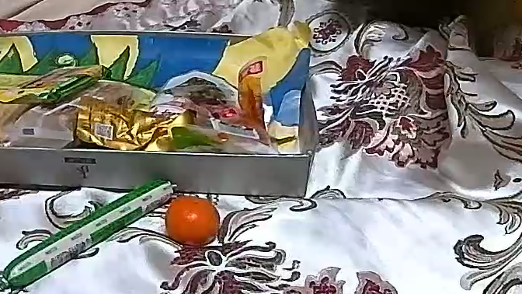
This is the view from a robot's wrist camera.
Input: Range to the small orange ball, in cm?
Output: Maybe 35.6 cm.
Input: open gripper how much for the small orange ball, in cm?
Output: Roughly 3.4 cm.
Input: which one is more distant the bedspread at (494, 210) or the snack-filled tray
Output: The snack-filled tray is further.
